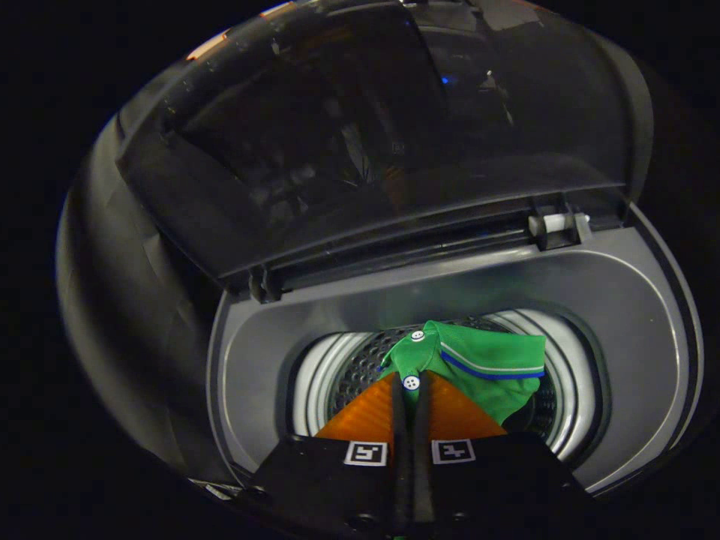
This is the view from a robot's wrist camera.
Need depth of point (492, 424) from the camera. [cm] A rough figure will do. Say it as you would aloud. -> Seven centimetres.
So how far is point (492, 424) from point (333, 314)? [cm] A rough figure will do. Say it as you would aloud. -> Thirteen centimetres.
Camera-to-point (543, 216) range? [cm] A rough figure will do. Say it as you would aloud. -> Ten centimetres.
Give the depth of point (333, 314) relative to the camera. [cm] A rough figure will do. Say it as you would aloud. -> Eighteen centimetres.
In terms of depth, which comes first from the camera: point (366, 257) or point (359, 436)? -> Point (359, 436).
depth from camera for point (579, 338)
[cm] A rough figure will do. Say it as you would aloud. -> Eleven centimetres.
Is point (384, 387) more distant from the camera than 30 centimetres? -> No.
